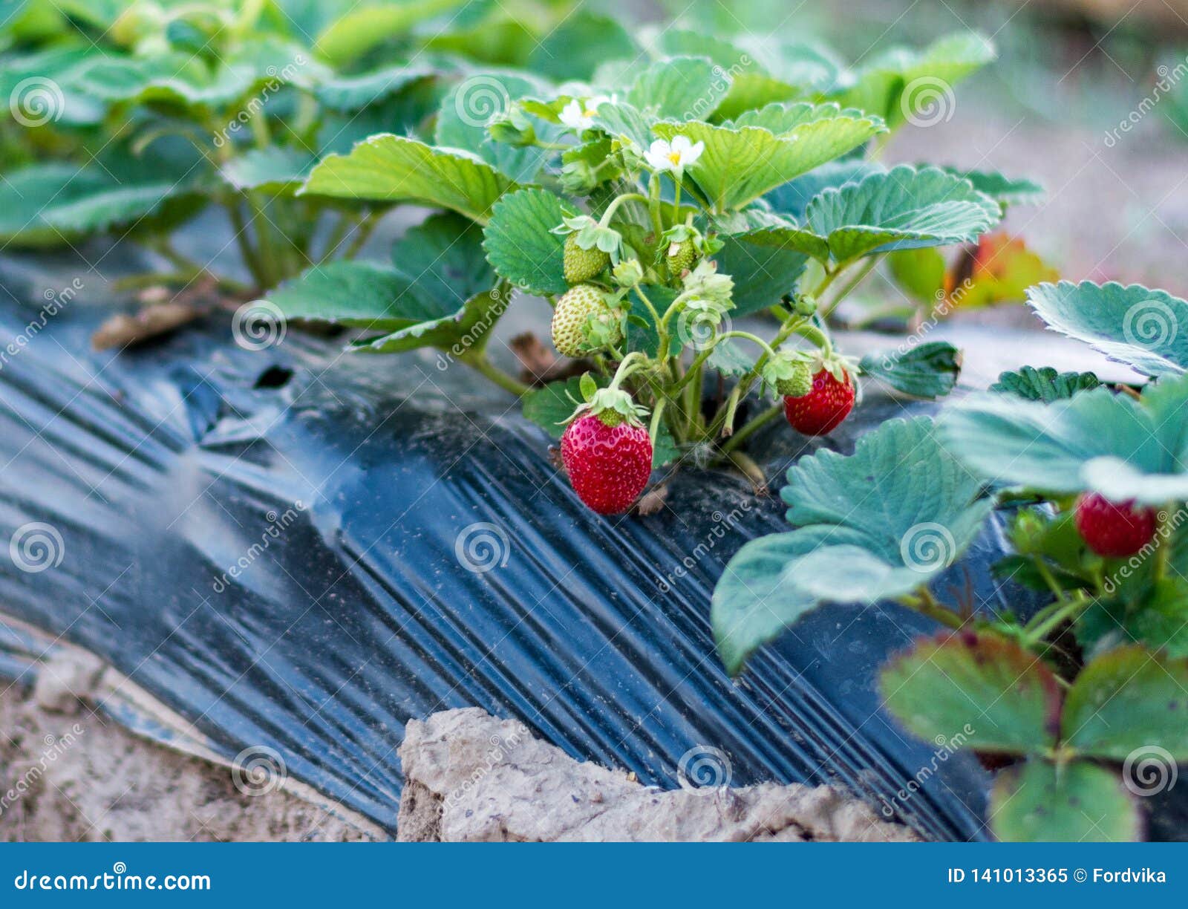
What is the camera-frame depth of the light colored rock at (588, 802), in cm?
102.4
